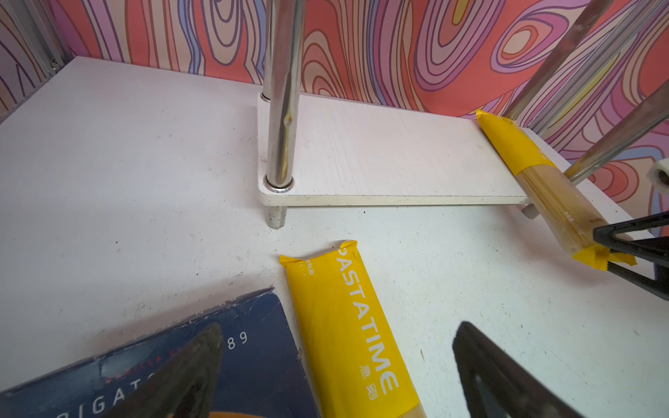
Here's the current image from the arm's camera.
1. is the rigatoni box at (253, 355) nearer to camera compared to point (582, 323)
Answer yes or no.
yes
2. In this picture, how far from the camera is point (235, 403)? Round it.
~13 cm
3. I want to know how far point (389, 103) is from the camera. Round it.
~62 cm
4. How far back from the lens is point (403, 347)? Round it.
~23 cm
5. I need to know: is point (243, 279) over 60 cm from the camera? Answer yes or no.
no
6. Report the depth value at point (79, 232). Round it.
~23 cm
